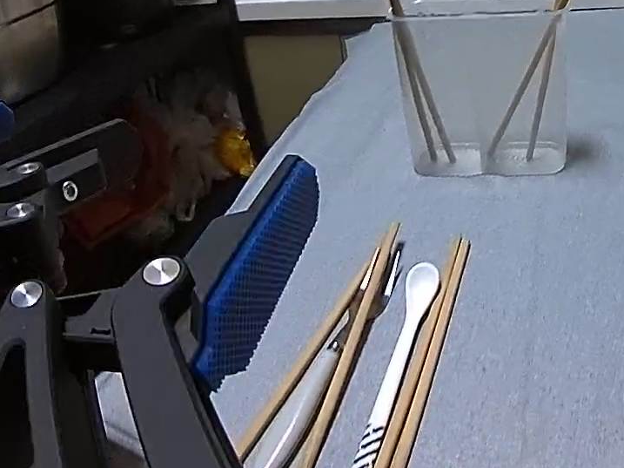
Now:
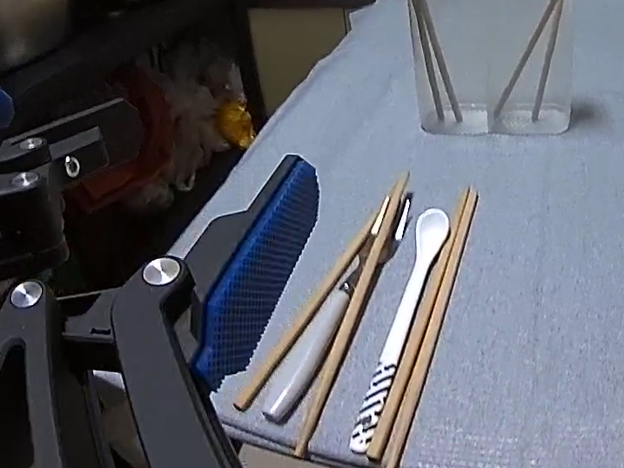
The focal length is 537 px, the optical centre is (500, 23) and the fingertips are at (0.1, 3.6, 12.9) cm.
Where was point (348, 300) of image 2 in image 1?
[337, 358]
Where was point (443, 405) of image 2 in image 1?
out of view
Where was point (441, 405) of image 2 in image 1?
[430, 467]
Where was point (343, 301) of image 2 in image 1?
[332, 359]
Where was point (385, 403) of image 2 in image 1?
[374, 465]
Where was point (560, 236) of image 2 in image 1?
[553, 289]
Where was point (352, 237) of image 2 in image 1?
[342, 290]
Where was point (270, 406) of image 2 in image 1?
[261, 467]
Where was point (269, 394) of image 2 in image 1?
[260, 453]
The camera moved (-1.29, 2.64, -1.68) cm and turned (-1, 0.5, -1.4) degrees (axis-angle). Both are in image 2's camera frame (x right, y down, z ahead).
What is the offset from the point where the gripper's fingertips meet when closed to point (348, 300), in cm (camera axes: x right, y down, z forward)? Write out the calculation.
Match in image 1: (337, 358)
Lens distortion: too large to triangulate
Estimated depth ≈ 28.1 cm
Right of the camera ≈ -9.1 cm
Down from the camera ≈ 16.6 cm
From the fingertips = (right, down, depth) − fingertips = (-9.1, 16.6, 28.1) − (0.1, 3.6, 12.9) = (-9.2, 13.0, 15.2) cm
Between the fingers? no
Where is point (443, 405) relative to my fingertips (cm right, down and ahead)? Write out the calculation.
Match in image 1: out of view, so can't triangulate
Estimated depth ≈ 21.8 cm
Right of the camera ≈ -2.9 cm
Down from the camera ≈ 19.2 cm
From the fingertips = (right, down, depth) − fingertips = (-2.9, 19.2, 21.8) − (0.1, 3.6, 12.9) = (-3.0, 15.6, 8.9) cm
Between the fingers? no
